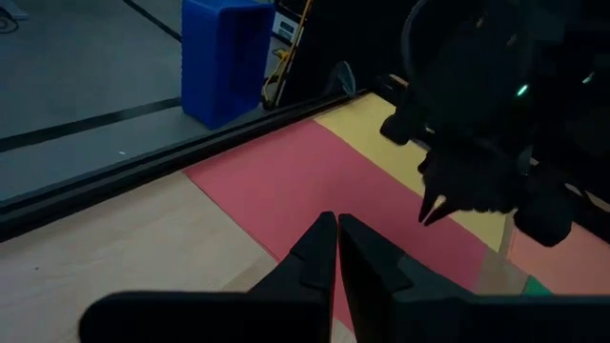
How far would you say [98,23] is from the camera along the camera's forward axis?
2.007 m

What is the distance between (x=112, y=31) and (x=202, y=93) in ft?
3.515

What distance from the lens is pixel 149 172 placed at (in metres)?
0.296

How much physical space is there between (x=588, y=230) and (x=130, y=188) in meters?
0.704

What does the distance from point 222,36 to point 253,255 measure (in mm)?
1228

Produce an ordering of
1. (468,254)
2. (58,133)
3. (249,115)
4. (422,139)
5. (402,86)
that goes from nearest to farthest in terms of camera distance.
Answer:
(422,139) < (468,254) < (402,86) < (58,133) < (249,115)

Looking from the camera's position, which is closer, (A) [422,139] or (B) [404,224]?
(A) [422,139]

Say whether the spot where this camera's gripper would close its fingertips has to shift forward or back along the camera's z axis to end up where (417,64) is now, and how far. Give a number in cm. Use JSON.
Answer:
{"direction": "forward", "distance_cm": 11.7}

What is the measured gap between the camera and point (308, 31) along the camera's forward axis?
1436mm

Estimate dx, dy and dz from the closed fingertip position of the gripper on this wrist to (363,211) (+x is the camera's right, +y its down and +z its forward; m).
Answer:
(0.058, 0.026, 0.266)

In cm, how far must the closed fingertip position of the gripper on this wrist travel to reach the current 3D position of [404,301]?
5.7

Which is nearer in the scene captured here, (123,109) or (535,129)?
(535,129)

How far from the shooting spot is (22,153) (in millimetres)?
1124

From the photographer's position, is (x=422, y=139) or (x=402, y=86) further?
(x=402, y=86)

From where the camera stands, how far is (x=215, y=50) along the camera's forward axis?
1.294 metres

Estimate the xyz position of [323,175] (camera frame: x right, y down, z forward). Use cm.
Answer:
(2.1, 0.1, 40.1)

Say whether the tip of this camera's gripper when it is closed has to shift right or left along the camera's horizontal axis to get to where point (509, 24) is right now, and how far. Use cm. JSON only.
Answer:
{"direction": "right", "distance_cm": 11.3}

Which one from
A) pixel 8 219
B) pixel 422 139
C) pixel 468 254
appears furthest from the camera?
pixel 468 254

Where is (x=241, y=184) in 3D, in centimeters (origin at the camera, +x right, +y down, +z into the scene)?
(-7.3, 1.1, 34.1)

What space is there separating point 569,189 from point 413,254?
0.425 m

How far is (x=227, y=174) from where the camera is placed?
1.129ft

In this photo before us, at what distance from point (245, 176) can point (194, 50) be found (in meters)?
1.218

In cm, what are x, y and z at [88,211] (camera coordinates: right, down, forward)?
(-18.5, 3.1, 25.8)

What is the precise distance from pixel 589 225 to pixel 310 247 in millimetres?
671

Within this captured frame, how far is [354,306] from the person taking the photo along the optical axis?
8.3cm

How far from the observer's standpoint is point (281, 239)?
1.001 feet

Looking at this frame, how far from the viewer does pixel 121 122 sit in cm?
141.2
